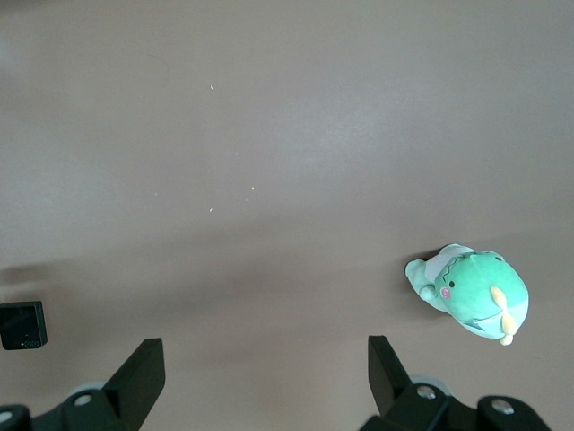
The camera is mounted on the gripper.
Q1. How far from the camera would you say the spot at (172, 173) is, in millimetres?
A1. The spot at (172, 173) sits about 588mm away.

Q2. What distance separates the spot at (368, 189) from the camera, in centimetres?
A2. 58.4cm, roughly.

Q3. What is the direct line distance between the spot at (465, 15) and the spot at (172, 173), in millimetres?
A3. Around 537mm, point to point.

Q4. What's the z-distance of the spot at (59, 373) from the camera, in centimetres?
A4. About 64.0cm.

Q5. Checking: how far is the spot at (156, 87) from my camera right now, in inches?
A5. Estimated at 22.3in.

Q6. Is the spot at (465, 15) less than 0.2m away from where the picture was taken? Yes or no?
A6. no

